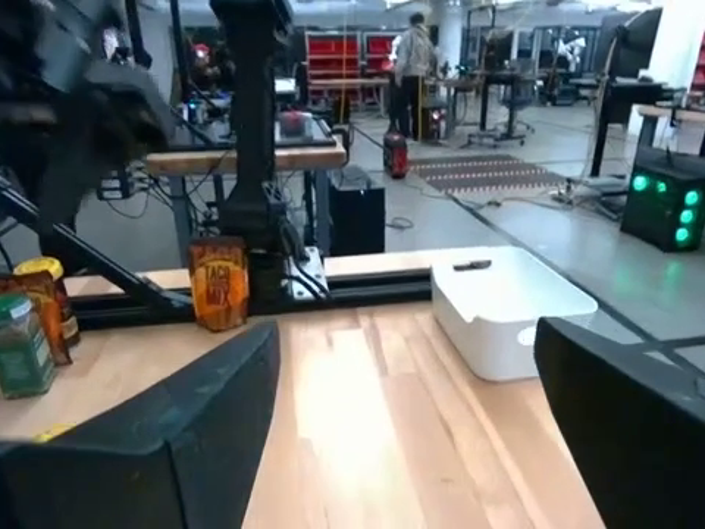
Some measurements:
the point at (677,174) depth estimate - 128.2 in.
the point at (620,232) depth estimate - 141.0 in.
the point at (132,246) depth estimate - 115.3 in.
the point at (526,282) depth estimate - 25.8 in.
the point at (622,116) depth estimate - 162.6 in.
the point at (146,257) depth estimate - 111.3 in.
